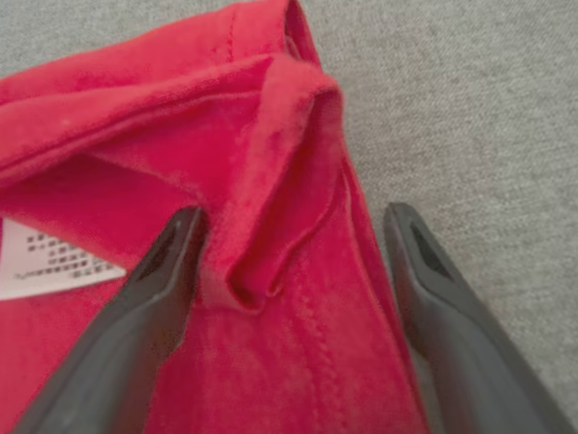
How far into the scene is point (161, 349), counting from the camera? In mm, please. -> about 85 mm
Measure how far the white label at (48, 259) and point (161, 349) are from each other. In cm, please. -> about 5.3 cm
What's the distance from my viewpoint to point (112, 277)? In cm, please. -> about 11.3 cm
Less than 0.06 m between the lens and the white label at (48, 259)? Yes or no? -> no
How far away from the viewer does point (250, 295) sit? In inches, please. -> about 3.9 in
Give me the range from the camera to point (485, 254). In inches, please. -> about 3.7 in
